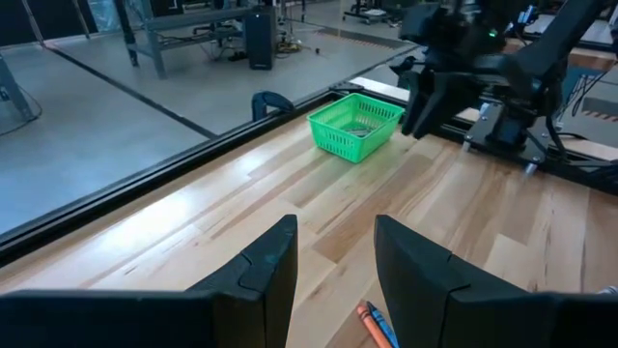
Question: In this image, how far are the gripper's fingertips from the blue crayon near (377, 314), in m?
Answer: 0.227 metres

Question: gripper pushed 0.2 metres where it points... still short of the orange-red crayon near (377, 333)? (Y/N)
Answer: N

Question: The orange-red crayon near (377, 333) is on the left or the right of the end effector?
Answer: right

